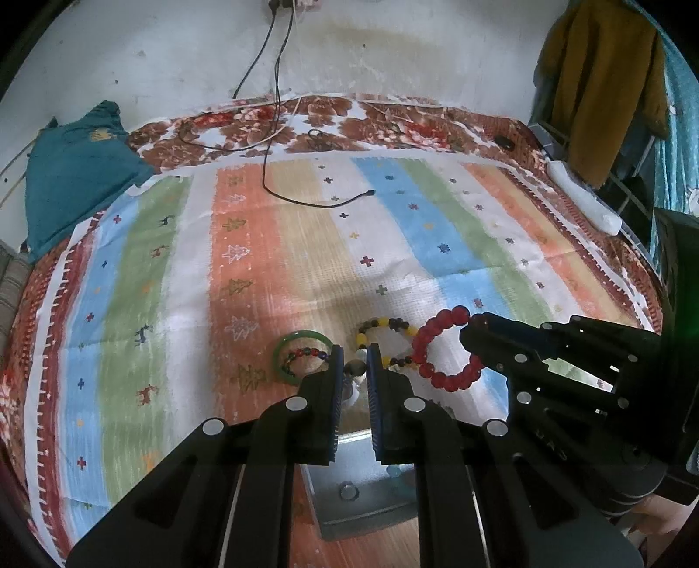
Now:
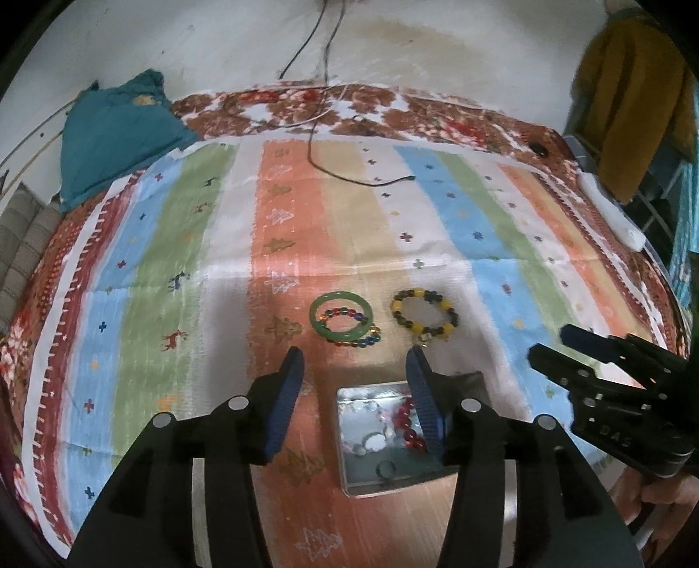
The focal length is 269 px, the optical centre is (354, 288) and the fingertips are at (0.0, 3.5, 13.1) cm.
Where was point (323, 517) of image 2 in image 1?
[311, 554]
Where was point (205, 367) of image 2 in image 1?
[179, 421]
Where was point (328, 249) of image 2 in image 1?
[286, 285]
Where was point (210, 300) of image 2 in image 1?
[175, 353]
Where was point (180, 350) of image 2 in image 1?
[154, 405]
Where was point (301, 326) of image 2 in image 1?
[265, 373]
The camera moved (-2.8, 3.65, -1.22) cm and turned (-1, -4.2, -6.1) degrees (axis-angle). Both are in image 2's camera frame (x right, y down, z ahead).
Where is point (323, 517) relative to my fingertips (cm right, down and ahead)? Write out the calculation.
Match in image 1: (311, 554)
Lens distortion: too large to triangulate
Estimated depth ~ 18.1 cm
Right of the camera ~ -2.8 cm
Down from the camera ~ 21.3 cm
From the fingertips = (right, down, depth) - fingertips = (-2.8, 21.3, 18.1) - (0.0, 3.5, 13.1) = (-2.8, 17.8, 5.0) cm
Between the fingers? no
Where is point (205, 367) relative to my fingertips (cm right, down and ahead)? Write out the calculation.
Match in image 1: (179, 421)
Lens distortion: too large to triangulate
Estimated depth ~ 25.1 cm
Right of the camera ~ -16.2 cm
Down from the camera ~ 8.6 cm
From the fingertips = (right, down, depth) - fingertips = (-16.2, 8.6, 25.1) - (0.0, 3.5, 13.1) = (-16.2, 5.1, 12.0) cm
Between the fingers? no
